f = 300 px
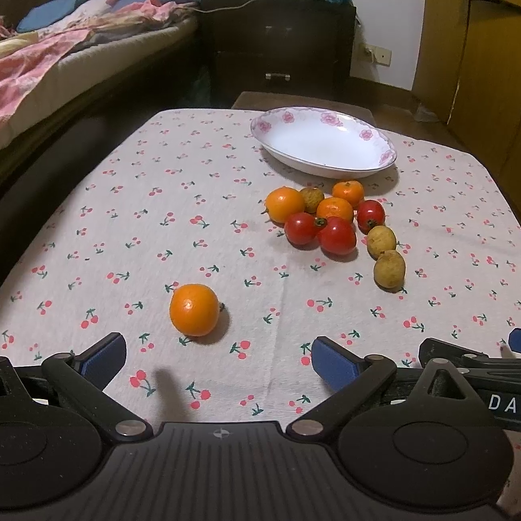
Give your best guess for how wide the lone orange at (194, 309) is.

3.2 centimetres

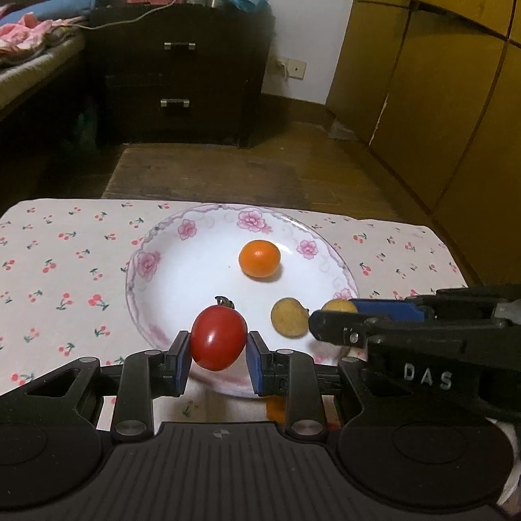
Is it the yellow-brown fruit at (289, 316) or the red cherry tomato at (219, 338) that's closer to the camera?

the red cherry tomato

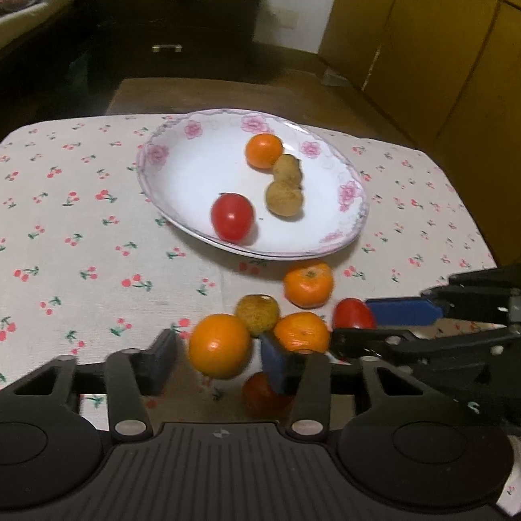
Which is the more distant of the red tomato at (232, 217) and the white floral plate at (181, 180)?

the white floral plate

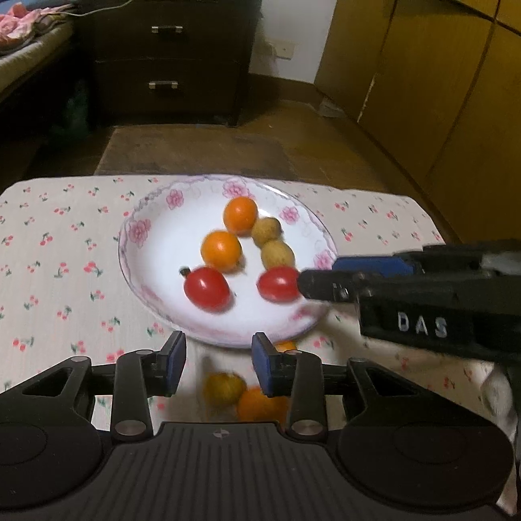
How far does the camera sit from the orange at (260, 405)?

17.0 centimetres

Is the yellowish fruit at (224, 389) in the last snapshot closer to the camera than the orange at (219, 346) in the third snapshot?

no

